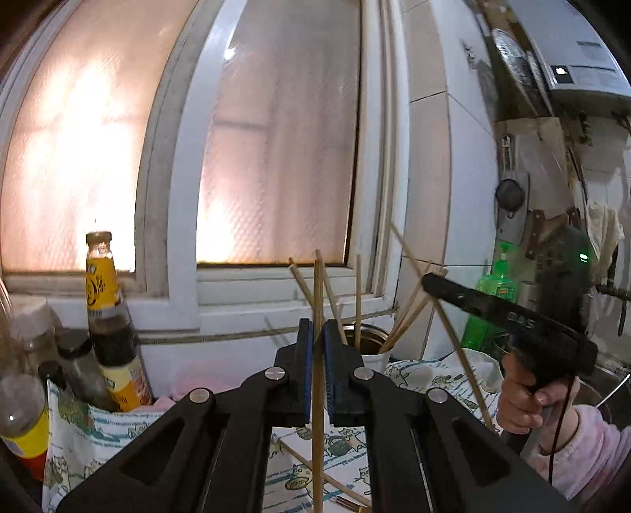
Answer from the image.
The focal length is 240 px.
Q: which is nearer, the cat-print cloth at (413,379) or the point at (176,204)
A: The point at (176,204).
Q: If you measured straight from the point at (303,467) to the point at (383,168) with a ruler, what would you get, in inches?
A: 20.4 inches.
